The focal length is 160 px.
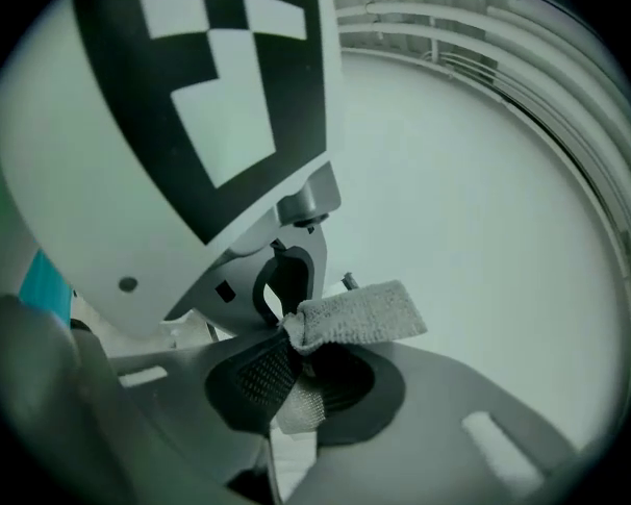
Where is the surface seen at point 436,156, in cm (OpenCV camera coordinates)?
(57.4, -44.8, 56.3)

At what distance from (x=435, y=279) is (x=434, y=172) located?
1.554 ft

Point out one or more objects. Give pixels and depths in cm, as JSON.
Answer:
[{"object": "grey knitted cloth", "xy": [358, 311], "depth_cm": 6.7}]

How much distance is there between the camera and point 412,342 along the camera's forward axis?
20.16 inches

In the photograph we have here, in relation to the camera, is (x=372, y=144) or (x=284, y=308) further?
(x=372, y=144)

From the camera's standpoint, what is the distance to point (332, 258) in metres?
0.712

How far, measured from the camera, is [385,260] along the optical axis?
0.612 metres

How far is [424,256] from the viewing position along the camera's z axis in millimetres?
550

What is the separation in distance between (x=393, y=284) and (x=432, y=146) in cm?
90.9

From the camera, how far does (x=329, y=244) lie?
730 millimetres

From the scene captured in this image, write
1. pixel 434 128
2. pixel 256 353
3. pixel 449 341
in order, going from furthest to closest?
1. pixel 434 128
2. pixel 449 341
3. pixel 256 353

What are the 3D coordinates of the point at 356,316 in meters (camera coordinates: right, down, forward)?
(0.018, 0.028, 0.066)

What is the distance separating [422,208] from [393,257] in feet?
0.806

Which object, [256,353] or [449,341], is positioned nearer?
[256,353]

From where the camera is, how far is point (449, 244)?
51.2 cm

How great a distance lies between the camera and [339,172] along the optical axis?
0.766m

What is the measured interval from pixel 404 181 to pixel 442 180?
17.2 centimetres

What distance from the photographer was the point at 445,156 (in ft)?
1.786
